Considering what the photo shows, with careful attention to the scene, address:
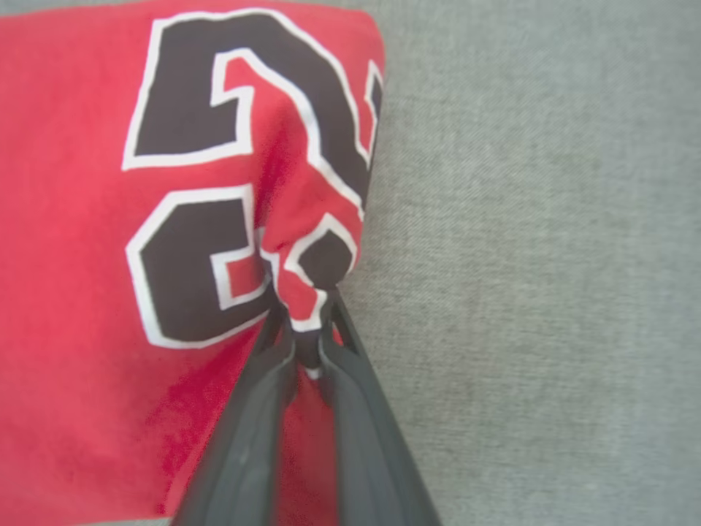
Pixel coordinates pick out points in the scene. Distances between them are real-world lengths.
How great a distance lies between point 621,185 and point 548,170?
26mm

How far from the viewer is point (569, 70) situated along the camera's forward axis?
5.20 inches

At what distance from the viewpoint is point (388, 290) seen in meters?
0.121

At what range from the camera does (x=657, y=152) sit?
0.131 meters

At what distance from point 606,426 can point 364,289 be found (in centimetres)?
9.4

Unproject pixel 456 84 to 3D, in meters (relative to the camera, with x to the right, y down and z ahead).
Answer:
(0.035, -0.060, 0.128)

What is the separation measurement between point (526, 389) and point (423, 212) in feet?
0.225

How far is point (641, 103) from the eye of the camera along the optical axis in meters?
0.133

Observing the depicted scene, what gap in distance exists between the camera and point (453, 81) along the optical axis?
0.422 feet

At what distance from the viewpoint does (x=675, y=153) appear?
132 mm

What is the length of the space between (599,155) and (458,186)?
0.050 m

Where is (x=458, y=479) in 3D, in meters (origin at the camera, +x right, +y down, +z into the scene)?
(0.037, 0.073, 0.119)

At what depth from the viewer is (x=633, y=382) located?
0.124 metres

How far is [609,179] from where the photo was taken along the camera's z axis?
0.422 feet

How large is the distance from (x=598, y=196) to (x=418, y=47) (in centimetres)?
7.9

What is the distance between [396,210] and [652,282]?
0.090 meters

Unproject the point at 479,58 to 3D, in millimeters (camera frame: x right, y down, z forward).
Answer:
(43, -70, 130)

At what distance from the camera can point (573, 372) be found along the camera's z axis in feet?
0.403
